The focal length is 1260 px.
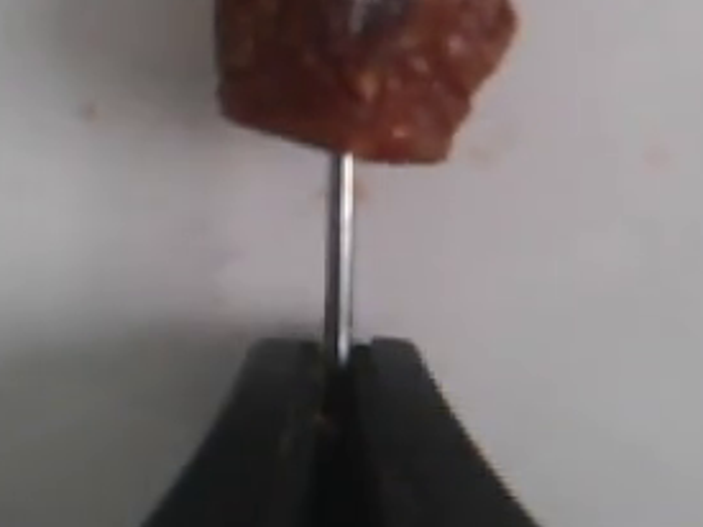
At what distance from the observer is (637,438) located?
0.405 ft

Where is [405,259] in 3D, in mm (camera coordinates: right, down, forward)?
(5, 0, 123)

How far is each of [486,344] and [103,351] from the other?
0.04m

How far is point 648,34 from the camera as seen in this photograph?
0.378 ft

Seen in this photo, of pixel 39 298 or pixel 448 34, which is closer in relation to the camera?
pixel 448 34

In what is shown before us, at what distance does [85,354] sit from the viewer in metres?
0.13

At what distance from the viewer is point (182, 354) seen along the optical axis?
0.420 ft

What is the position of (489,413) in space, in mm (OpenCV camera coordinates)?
(13, 14, 125)

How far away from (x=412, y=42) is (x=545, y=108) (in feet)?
0.08

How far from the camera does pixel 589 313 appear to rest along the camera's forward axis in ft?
0.40

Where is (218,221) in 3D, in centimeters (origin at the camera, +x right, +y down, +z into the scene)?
(-1.3, -0.4, 12.5)

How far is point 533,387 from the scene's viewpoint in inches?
4.87

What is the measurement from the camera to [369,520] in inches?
3.75

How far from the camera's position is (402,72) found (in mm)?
98

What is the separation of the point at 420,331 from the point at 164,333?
2.6cm

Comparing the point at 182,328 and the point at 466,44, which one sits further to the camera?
the point at 182,328

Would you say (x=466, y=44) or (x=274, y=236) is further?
(x=274, y=236)

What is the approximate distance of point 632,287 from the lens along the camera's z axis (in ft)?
0.40

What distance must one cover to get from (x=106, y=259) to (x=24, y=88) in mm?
19
